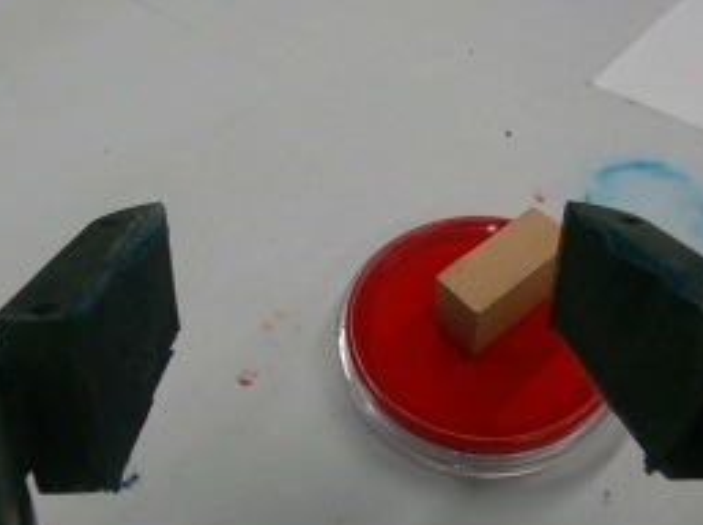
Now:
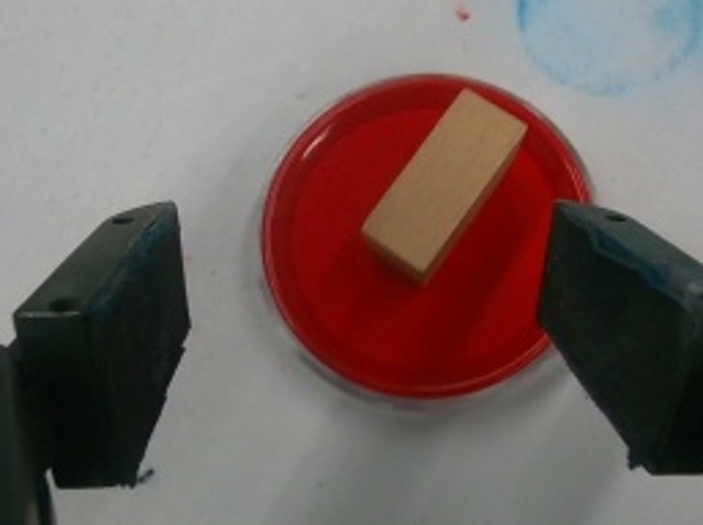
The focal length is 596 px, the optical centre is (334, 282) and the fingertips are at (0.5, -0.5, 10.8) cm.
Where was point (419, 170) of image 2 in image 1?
[488, 249]
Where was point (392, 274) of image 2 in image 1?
[450, 343]
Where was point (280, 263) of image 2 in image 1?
[358, 323]
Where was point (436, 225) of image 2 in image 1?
[495, 285]
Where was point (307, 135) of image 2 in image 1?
[402, 238]
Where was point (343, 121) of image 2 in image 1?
[432, 234]
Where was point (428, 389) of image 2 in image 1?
[471, 438]
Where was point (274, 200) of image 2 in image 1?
[365, 277]
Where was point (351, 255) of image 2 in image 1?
[418, 325]
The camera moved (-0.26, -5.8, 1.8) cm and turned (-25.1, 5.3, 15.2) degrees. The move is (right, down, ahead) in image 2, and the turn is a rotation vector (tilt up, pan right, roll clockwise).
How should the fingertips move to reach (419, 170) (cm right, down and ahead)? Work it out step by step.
Match in image 1: (488, 249)
Lens distortion: small
Without the rotation = (488, 249) rotated by (25.1, -5.3, -15.2) degrees = (395, -71)
Shift in y = -71 - 170 = -241 px
Pixels from centre = -71 - 282 = -353 px
Depth = (focal length × move down - pixels from centre × move ahead) / shift = (596 × (-5.8) - (-353) × 1.8) / (-241) = (-3456.8 - (-635.4)) / (-241) = -2821.4 / (-241) = 11.7 cm
Right of the camera = (x - centre x) × depth / focal length = (419 - 334) × 11.7 / 596 = 1.7 cm
Down from the camera = (y - centre y) × depth / focal length = (170 - 282) × 11.7 / 596 = -2.2 cm
From the fingertips = (right, down, depth) - fingertips = (1.7, -2.2, 11.7) - (0.5, -0.5, 10.8) = (1.2, -1.7, 0.9) cm
Between the fingers? maybe
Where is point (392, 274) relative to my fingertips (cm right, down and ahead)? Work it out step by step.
Match in image 1: (450, 343)
Lens distortion: small
Without the rotation = (450, 343) rotated by (25.1, -5.3, -15.2) degrees = (375, 50)
Shift in y = 50 - 274 = -224 px
Pixels from centre = 50 - 282 = -232 px
Depth = (focal length × move down - pixels from centre × move ahead) / shift = (596 × (-5.8) - (-232) × 1.8) / (-224) = (-3456.8 - (-417.6)) / (-224) = -3039.2 / (-224) = 13.6 cm
Right of the camera = (x - centre x) × depth / focal length = (392 - 334) × 13.6 / 596 = 1.3 cm
Down from the camera = (y - centre y) × depth / focal length = (274 - 282) × 13.6 / 596 = -0.2 cm
From the fingertips = (right, down, depth) - fingertips = (1.3, -0.2, 13.6) - (0.5, -0.5, 10.8) = (0.8, 0.3, 2.8) cm
Between the fingers? no
